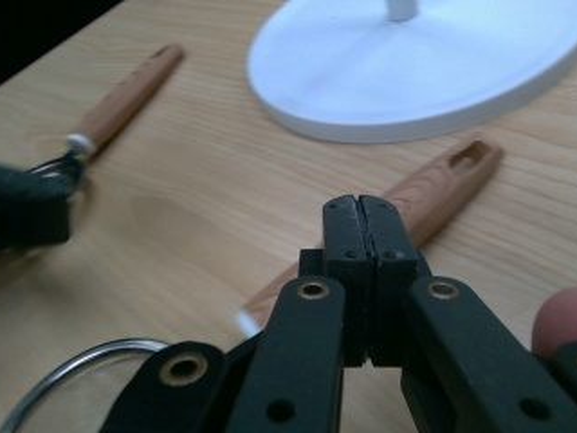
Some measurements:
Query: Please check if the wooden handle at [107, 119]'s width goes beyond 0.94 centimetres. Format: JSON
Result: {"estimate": true}
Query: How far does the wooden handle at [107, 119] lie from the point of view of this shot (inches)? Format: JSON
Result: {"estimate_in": 10.3}
